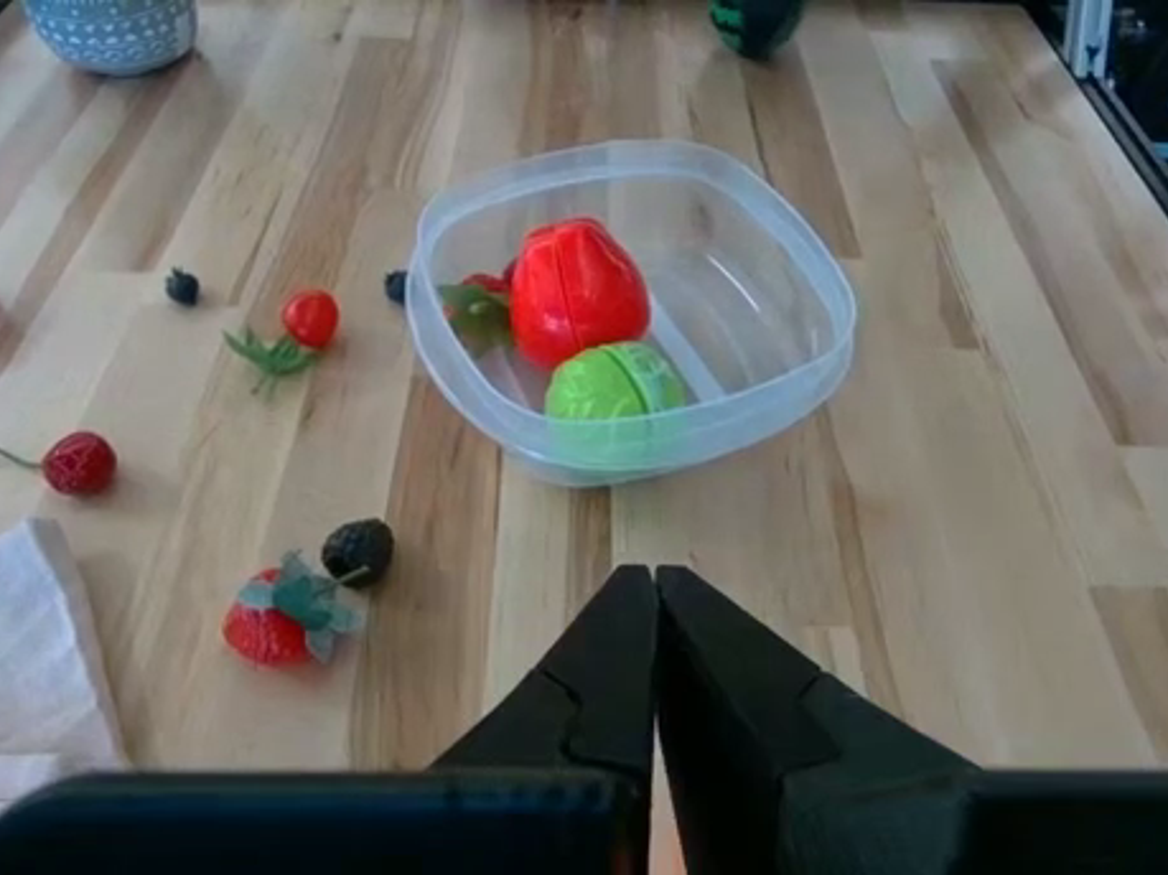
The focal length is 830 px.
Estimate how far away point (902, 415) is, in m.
0.363
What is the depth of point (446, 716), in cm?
27.5
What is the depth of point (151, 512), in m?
0.319
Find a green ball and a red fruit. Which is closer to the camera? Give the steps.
Green ball: at (617, 382), depth: about 30.2 cm
Red fruit: at (265, 634), depth: about 27.4 cm
Compare the depths: 27.4 < 30.2
Closer: red fruit
